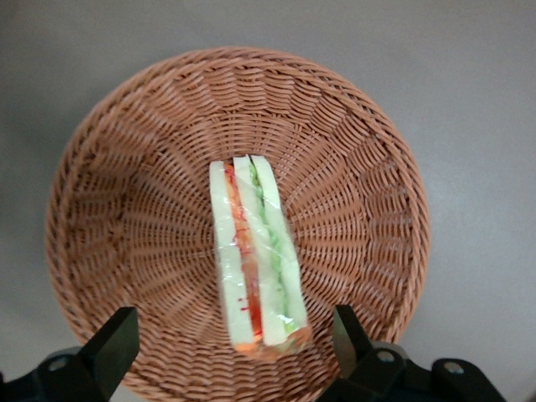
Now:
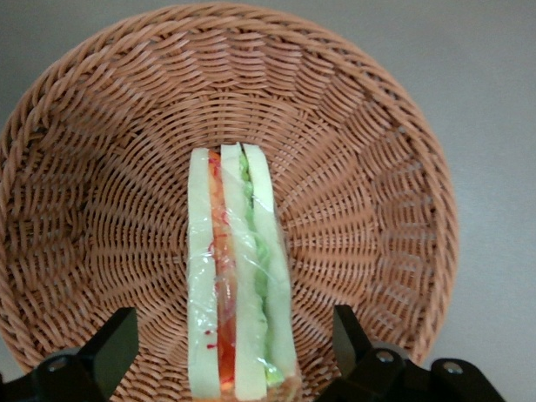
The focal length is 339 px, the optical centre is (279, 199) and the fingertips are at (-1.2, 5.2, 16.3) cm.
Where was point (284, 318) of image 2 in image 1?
[296, 286]
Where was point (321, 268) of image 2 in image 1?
[321, 253]
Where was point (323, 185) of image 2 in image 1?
[318, 185]
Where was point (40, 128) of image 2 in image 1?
[89, 155]
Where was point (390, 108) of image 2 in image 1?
[367, 120]
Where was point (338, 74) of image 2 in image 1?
[324, 96]
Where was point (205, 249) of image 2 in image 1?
[230, 240]
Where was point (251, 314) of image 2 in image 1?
[271, 285]
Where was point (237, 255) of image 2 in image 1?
[255, 243]
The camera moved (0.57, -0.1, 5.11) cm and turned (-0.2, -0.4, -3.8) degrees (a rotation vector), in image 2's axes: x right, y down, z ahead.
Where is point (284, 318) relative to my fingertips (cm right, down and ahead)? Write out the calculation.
Same point in image 1: (296, 286)
Lens distortion: small
Without the rotation = (296, 286) rotated by (0.2, 0.4, 3.8) degrees = (293, 286)
Parallax in y = 286 − 318 = -32 px
Pixels from centre = 286 − 199 = 87 px
Depth = (focal length × move down − pixels from centre × move ahead) / parallax = (339 × (-0.1) − 87 × 5.11) / (-32) = (-33.9 − 444.57) / (-32) = -478.47 / (-32) = 15.0 cm
Right of the camera = (x − centre x) × depth / focal length = (284 − 279) × 15.0 / 339 = 0.2 cm
Down from the camera = (y − centre y) × depth / focal length = (318 − 199) × 15.0 / 339 = 5.3 cm
From the fingertips = (right, down, depth) − fingertips = (0.2, 5.3, 15.0) − (-1.2, 5.2, 16.3) = (1.4, 0.1, -1.3) cm
Between the fingers? yes
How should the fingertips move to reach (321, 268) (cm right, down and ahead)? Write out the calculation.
Same point in image 1: (321, 253)
Lens distortion: small
Without the rotation = (321, 253) rotated by (0.2, 0.4, 3.8) degrees = (320, 255)
Parallax in y = 255 − 268 = -13 px
Pixels from centre = 255 − 199 = 56 px
Depth = (focal length × move down − pixels from centre × move ahead) / parallax = (339 × (-0.1) − 56 × 5.11) / (-13) = (-33.9 − 286.16) / (-13) = -320.06 / (-13) = 24.6 cm
Right of the camera = (x − centre x) × depth / focal length = (321 − 279) × 24.6 / 339 = 3.0 cm
Down from the camera = (y − centre y) × depth / focal length = (268 − 199) × 24.6 / 339 = 5.0 cm
From the fingertips = (right, down, depth) − fingertips = (3.0, 5.0, 24.6) − (-1.2, 5.2, 16.3) = (4.2, -0.2, 8.3) cm
Between the fingers? no
